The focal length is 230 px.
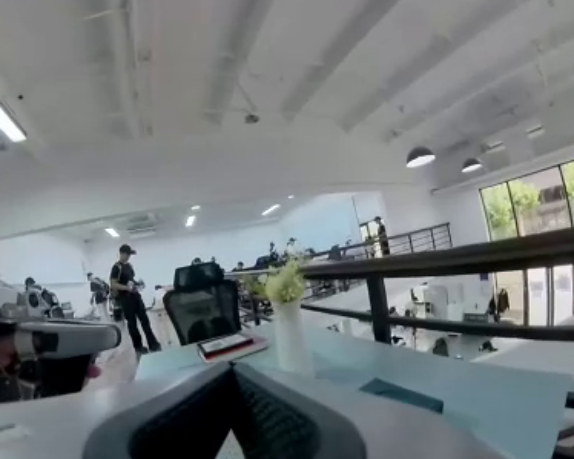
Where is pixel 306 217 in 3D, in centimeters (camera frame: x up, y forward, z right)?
(29.4, 559.9, 45.9)

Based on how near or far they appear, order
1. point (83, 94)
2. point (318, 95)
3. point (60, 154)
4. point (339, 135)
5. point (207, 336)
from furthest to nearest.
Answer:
point (339, 135), point (318, 95), point (60, 154), point (83, 94), point (207, 336)

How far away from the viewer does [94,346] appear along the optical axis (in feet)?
0.533

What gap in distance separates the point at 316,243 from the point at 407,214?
8.087 feet

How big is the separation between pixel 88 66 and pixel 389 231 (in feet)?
19.994

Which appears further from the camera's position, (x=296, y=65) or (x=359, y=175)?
(x=359, y=175)

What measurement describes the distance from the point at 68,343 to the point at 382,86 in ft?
17.295

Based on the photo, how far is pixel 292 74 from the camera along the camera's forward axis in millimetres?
3395

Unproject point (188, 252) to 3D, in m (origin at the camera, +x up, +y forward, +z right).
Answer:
(-0.555, 5.328, -2.433)

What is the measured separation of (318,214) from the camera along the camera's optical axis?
5.646m

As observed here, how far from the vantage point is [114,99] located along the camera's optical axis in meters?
2.358

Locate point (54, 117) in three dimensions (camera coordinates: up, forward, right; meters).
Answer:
(1.677, 2.034, -3.057)

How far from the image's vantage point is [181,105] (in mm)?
3140

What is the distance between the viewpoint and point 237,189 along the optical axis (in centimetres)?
384.6

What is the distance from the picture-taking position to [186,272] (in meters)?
1.436

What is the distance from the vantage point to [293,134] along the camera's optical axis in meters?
4.571

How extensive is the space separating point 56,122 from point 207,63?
2.313 meters

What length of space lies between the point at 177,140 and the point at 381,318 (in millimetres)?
3905

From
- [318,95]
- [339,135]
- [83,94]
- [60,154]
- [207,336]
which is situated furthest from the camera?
[339,135]

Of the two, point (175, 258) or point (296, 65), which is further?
point (175, 258)

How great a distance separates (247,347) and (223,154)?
143.18 inches

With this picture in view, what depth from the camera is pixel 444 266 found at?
2.120ft

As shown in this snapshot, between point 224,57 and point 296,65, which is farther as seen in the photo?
point 296,65
